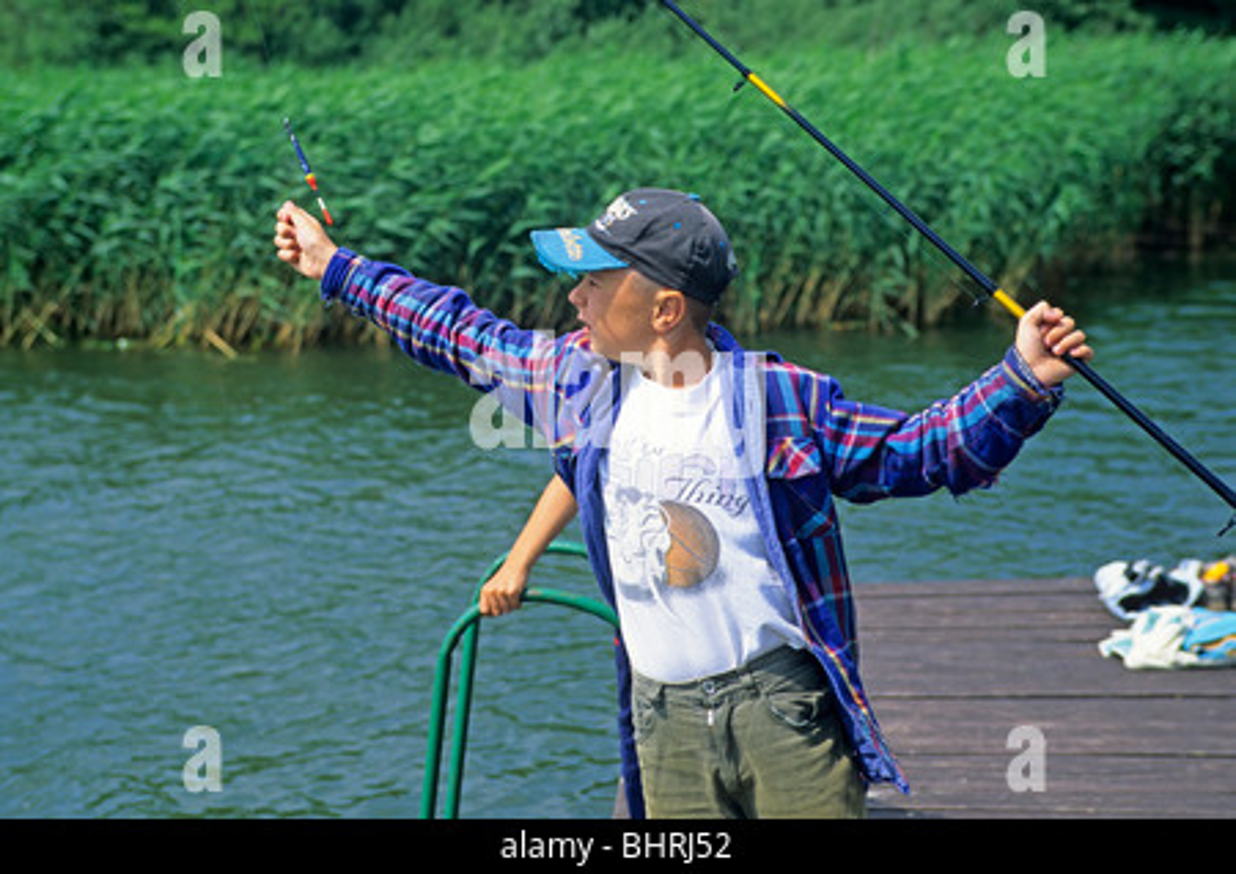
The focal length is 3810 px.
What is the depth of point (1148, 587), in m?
12.13
